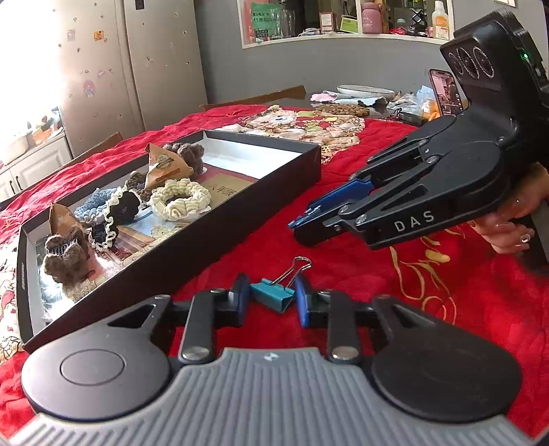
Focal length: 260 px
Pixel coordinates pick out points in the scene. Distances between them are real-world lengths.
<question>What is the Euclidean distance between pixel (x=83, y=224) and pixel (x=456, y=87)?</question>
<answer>Straight line: 74.4 cm.</answer>
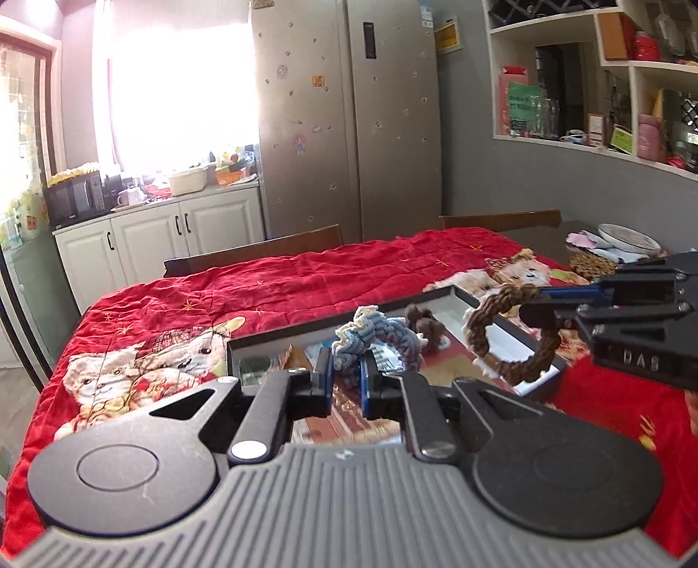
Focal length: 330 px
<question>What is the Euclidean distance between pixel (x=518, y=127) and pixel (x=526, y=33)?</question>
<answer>Straight line: 46.3 cm.</answer>
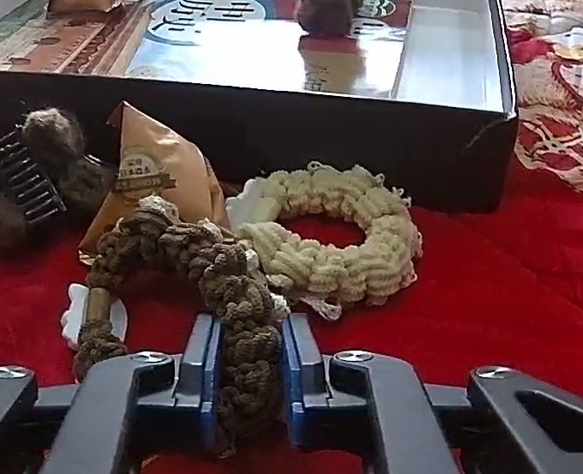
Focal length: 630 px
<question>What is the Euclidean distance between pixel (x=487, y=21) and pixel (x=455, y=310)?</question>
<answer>Straight line: 20.9 cm.</answer>
